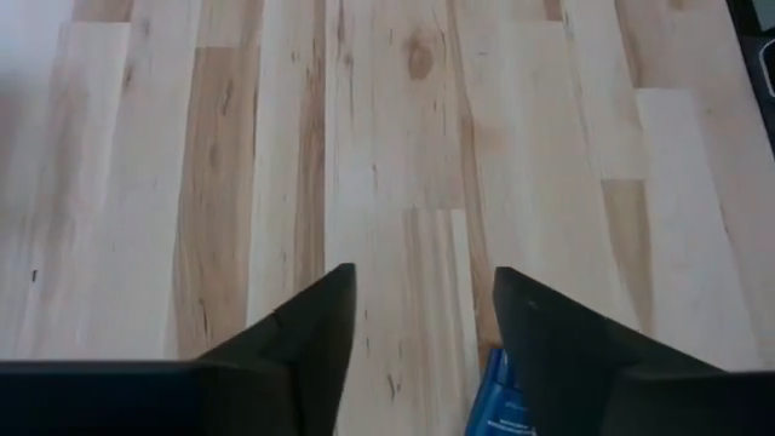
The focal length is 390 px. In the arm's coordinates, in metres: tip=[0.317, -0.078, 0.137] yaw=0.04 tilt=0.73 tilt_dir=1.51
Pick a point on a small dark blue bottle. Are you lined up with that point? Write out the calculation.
Small dark blue bottle: at (499, 412)
Where the gripper would land, going straight down: (389, 336)
Gap right in the picture ≈ 0.055 m
Gap up in the picture ≈ -0.039 m
Picture right, in the arm's axes = (cos(yaw), sin(yaw)) = (cos(0.04), sin(0.04)) = (0.999, 0.040)
Picture up, in the arm's axes = (-sin(yaw), cos(yaw)) = (-0.040, 0.999)
Move = gap right · picture right + gap up · picture up = 0.055 · (0.999, 0.040) + (-0.039) · (-0.040, 0.999) = (0.057, -0.037) m
New position = tip + move = (0.317, -0.078) + (0.057, -0.037) = (0.374, -0.115) m
Length of the move = √(0.057² + (-0.037)²) = 0.068 m
Lined up (within 0.02 m)? 0.068 ≥ 0.02, so no
